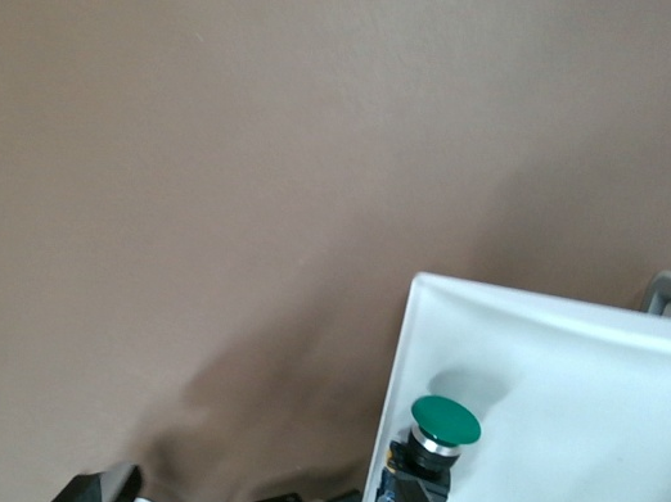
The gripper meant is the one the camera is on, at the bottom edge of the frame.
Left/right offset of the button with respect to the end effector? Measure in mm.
91 millimetres right
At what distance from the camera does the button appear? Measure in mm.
260 millimetres
